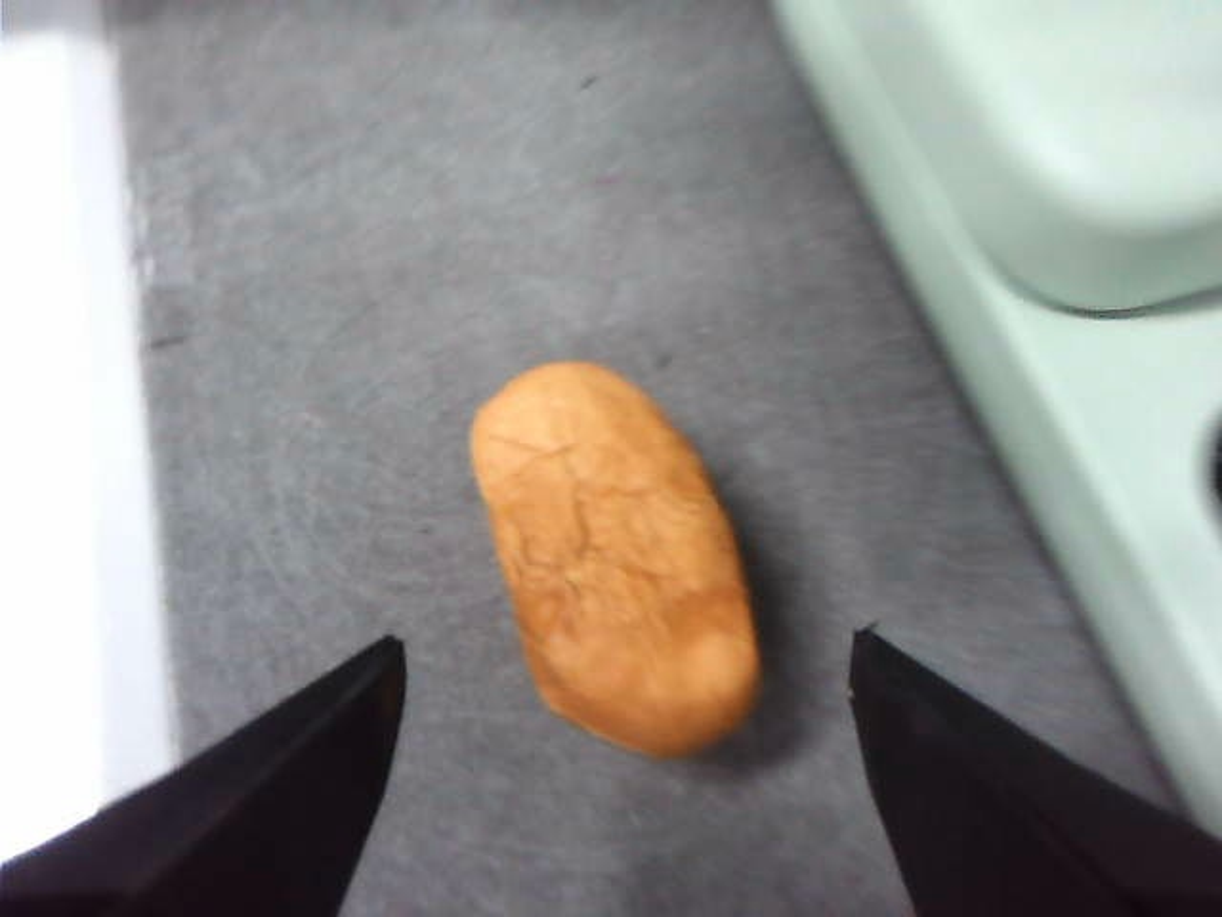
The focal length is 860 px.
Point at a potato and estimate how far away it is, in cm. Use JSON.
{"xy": [611, 554], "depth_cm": 17.6}
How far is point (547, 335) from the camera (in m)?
0.252
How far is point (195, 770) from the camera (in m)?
0.085
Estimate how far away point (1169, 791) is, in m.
0.196
